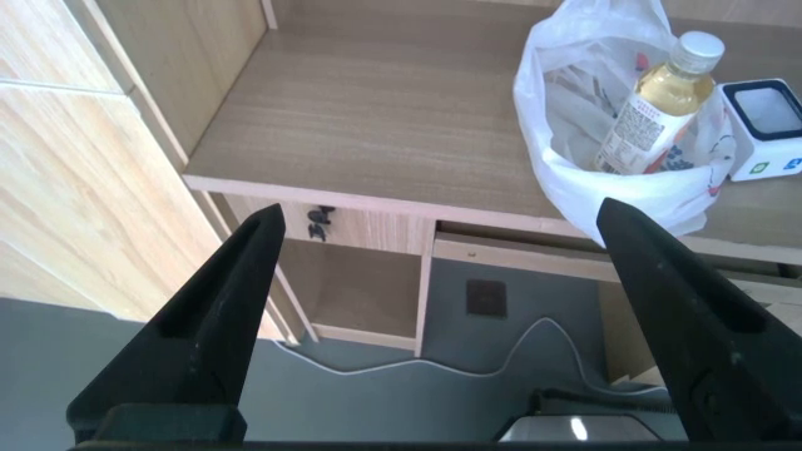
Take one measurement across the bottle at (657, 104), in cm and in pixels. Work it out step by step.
True size ~ 6.0 cm
Edge pixels: (635, 89), (688, 125)
Apparent size = sqrt((688 - 635)**2 + (125 - 89)**2) = 64 px
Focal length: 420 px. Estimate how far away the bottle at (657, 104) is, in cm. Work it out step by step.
Distance = focal length * true size / apparent size = 420 * 6.0 / 64 = 39.4 cm
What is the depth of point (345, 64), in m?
0.617
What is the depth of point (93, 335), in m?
1.110
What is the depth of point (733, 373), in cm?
7.6
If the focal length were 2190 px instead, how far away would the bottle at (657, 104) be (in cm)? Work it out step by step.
Distance = focal length * true size / apparent size = 2190 * 6.0 / 64 = 205.3 cm
